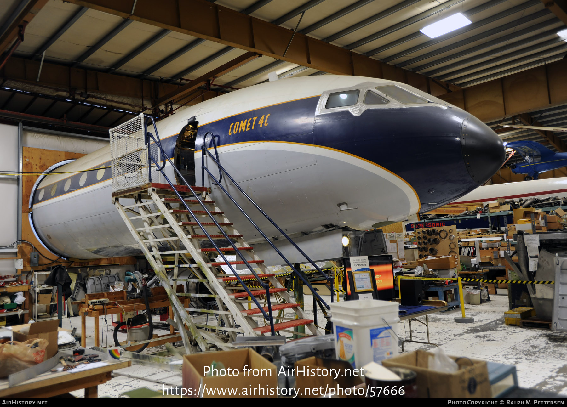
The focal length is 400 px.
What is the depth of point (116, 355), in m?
3.578
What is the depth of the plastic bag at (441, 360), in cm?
232.0
